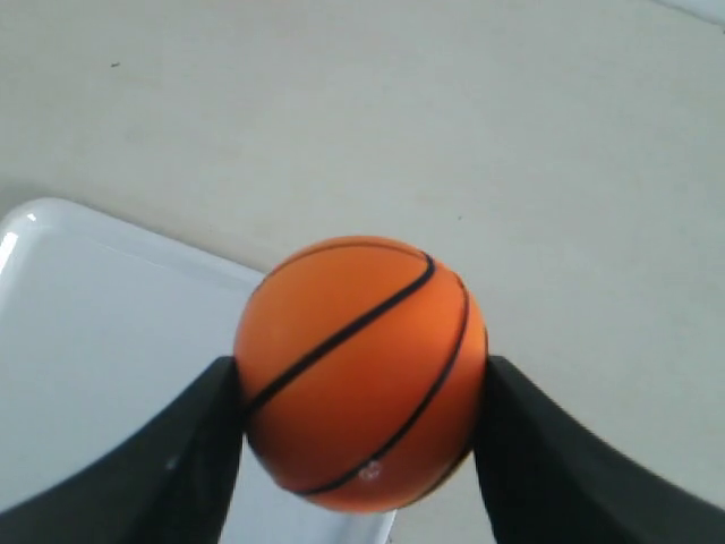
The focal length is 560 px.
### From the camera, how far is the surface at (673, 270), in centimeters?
32.9cm

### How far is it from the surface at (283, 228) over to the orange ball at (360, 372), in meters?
0.239m

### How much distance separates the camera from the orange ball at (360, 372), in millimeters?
98mm

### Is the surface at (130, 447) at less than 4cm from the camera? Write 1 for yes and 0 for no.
0

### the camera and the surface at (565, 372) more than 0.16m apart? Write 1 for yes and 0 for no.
1

